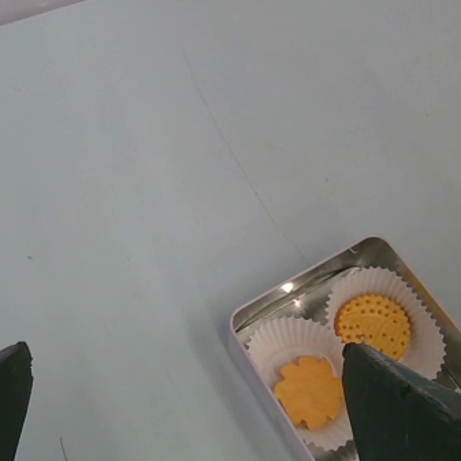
> Horizontally in the photo, is the path from the open rectangular silver tin at pixel <296, 290> to the dotted round orange cookie at pixel <374, 324> to the right or to the left?
Right.
> From the gripper, is the white fluted paper cup toward the left or right edge of the image?
Right.
> Could you work out how the flower-shaped orange cookie at pixel <309, 391> must move to reach the open rectangular silver tin at pixel <296, 290>, in terms of the camera's left/right, up/down and forward/back?
0.6 cm left, then 6.2 cm up, then 1.3 cm forward.
> Moving forward 6 cm, would the gripper's fingertips stop short of the white fluted paper cup?
Yes.
